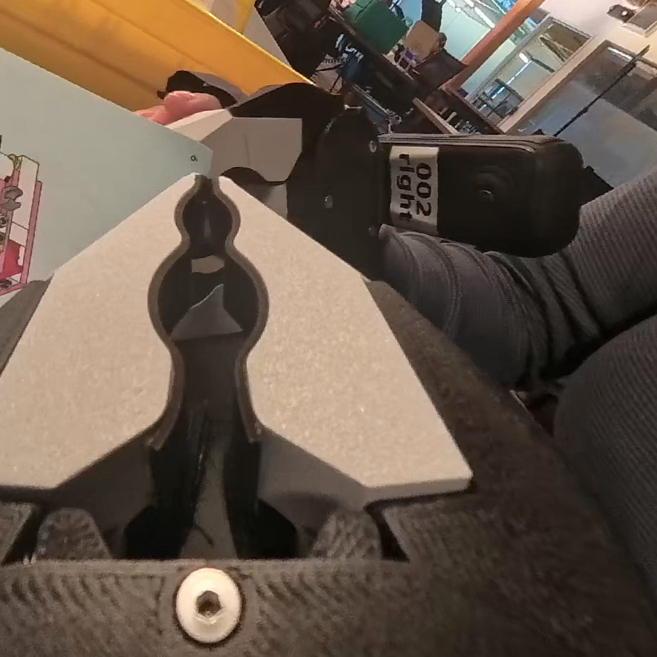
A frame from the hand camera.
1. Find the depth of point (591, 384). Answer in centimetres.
around 39.6 cm
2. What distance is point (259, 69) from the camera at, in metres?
around 0.278 m
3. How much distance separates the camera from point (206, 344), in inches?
around 9.7 in
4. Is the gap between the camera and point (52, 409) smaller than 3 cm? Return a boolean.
false
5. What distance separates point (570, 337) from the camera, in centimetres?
around 42.7 cm
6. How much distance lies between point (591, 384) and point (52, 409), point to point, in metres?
around 0.380 m
